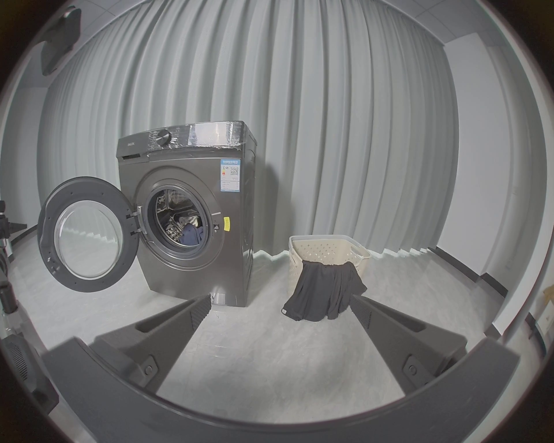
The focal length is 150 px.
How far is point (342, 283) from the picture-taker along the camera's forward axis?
58.5 centimetres

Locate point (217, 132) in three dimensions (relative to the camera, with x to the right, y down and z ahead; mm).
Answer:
(-198, -291, 429)

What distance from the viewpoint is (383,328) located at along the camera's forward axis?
2.41 inches

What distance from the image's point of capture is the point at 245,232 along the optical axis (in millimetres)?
630

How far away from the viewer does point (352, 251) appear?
2.597ft

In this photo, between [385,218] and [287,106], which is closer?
[287,106]

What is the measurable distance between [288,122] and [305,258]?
874 millimetres

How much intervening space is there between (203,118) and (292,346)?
141.9 cm

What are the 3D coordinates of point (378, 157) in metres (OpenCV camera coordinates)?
(0.802, -0.508, 1.003)

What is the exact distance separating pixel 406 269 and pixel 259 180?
150.5cm

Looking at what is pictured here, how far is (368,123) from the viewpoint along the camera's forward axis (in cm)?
88.3

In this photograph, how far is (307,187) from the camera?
3.471 ft

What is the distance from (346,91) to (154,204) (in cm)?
136.6

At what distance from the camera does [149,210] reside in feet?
1.739

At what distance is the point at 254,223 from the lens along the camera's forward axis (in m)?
1.087

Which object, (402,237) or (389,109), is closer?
(389,109)

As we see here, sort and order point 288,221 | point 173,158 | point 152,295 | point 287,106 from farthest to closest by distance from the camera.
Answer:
point 288,221 → point 287,106 → point 152,295 → point 173,158

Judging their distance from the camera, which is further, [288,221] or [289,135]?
[288,221]

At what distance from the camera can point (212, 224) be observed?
551 mm

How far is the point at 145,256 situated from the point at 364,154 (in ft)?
4.973

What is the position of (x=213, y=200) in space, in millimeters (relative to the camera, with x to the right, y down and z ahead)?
(-230, -73, 515)

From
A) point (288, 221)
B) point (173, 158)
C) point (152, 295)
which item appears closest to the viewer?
point (173, 158)

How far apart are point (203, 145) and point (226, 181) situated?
14.7 cm
